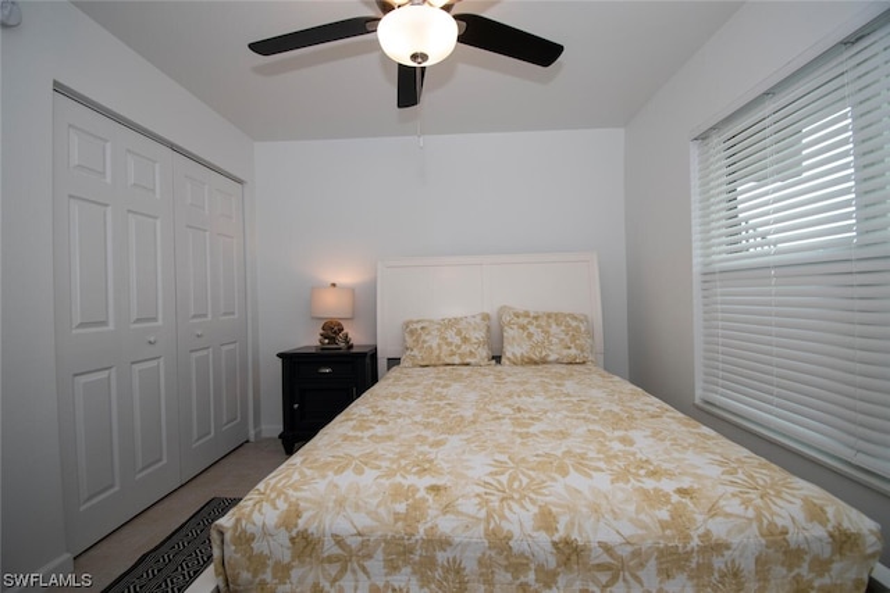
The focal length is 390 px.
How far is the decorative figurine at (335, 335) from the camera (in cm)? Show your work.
Opposite edges: (318, 339), (351, 339)
True size ≈ 25.6 cm
Size in the image = 351 - 318 = 33 px
Distance from the camera = focal length × true size / size in the image = 390 × 25.6 / 33 = 302.5 cm
